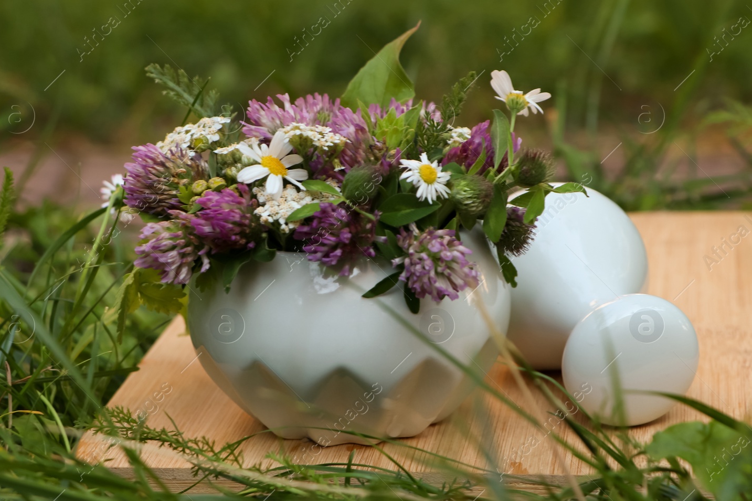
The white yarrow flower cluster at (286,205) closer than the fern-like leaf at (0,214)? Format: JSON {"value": true}
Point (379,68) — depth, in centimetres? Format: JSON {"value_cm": 41.9}
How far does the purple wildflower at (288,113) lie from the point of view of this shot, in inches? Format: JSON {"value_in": 14.8}
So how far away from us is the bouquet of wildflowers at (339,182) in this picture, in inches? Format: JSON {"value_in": 14.4}
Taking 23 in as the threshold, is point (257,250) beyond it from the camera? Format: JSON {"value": false}
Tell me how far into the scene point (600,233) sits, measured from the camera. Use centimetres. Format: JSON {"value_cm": 43.1}
